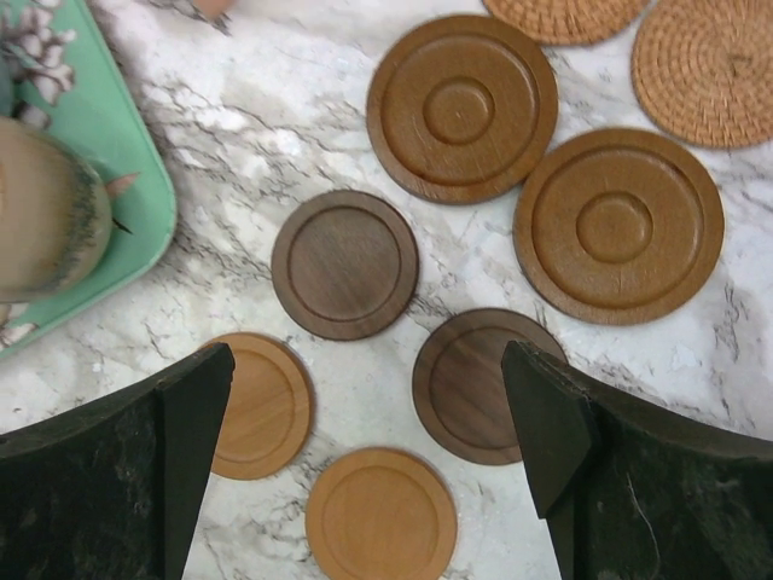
Give the along-axis distance from the fingertip plane to the green floral tray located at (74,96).
roughly 0.220 m
Give the along-axis distance from the fingertip plane to the woven coaster located at (702,65).
roughly 0.177 m
Operator question: is the green floral tray to the gripper's left in this view?
yep
how much to nudge the hand left or right for the woven coaster located at (702,65)
0.182 m to the right
